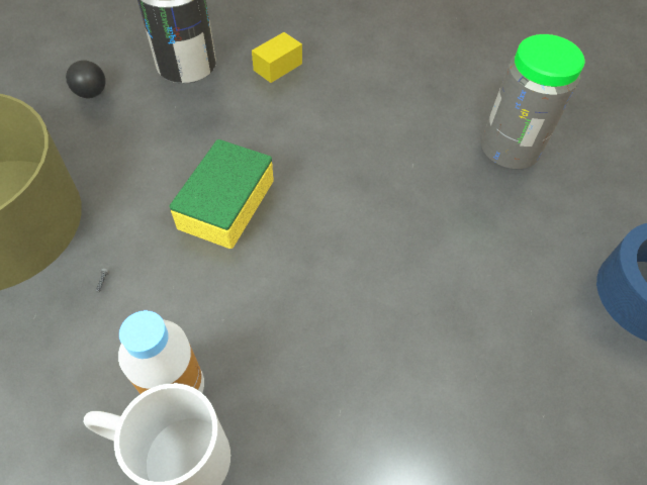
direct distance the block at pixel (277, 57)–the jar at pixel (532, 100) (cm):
30
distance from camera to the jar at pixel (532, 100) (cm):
53
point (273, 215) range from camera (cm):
57
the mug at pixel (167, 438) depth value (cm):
44
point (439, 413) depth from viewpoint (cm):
46
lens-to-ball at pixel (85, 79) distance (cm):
62
